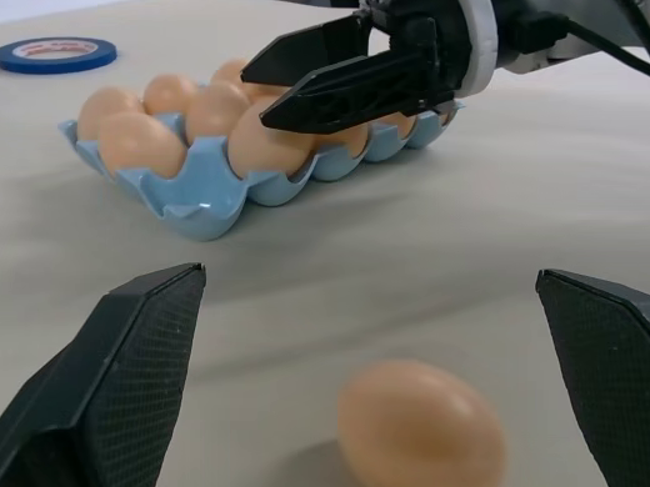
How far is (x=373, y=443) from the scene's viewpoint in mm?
129

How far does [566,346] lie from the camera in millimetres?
91

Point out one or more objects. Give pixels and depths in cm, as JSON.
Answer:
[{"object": "egg", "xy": [423, 437], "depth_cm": 12.5}]

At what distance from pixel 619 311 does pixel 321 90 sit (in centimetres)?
16.8

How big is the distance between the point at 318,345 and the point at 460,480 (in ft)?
0.268

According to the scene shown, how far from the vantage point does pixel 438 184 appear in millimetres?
314

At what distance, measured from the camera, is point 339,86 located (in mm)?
217

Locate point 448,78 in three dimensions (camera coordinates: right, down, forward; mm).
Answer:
(59, -80, 236)

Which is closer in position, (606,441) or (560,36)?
(606,441)

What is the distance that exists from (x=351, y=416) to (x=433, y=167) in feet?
0.760

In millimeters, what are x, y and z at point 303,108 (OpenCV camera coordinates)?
(-10, -60, 221)

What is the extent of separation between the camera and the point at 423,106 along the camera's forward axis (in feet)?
0.796

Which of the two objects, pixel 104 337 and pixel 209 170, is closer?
pixel 104 337

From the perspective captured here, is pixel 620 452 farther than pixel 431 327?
No

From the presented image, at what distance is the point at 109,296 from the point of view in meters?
0.078

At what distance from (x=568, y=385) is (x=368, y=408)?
57 millimetres

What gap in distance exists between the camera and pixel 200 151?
25.1 cm

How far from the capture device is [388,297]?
0.218 meters
